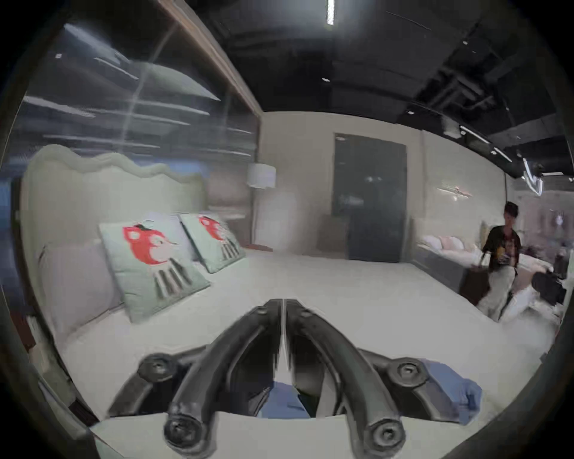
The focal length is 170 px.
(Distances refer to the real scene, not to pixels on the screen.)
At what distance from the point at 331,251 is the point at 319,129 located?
86.72 inches

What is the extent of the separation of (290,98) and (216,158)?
2233 mm

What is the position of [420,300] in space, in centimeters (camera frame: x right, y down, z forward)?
(66.9, 35.9, 63.7)

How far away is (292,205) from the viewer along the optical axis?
2.906m

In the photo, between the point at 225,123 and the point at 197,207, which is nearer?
the point at 197,207

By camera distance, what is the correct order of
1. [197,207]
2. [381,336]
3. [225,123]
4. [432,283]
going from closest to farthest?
[381,336]
[432,283]
[197,207]
[225,123]

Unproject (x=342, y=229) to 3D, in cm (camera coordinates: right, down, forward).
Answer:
(66.9, 0.8, 200.4)

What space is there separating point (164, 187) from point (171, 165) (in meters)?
0.193

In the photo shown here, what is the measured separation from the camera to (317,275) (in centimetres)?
97.8

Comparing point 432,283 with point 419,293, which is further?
point 432,283

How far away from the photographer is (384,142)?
253.5cm

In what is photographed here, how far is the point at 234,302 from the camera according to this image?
624 millimetres

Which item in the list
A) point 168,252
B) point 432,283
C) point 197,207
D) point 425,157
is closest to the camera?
point 168,252

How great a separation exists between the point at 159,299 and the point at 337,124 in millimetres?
3355

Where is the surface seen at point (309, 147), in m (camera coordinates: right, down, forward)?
(0.394, -1.446, 2.766)

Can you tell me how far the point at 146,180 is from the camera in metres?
0.798

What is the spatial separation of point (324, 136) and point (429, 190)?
89.31 inches

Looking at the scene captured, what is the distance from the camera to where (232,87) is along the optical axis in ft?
5.537

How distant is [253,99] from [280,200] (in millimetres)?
1819

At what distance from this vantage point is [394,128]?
246.0 centimetres

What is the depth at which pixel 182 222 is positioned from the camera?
2.926ft

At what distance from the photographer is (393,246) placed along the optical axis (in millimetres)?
2731
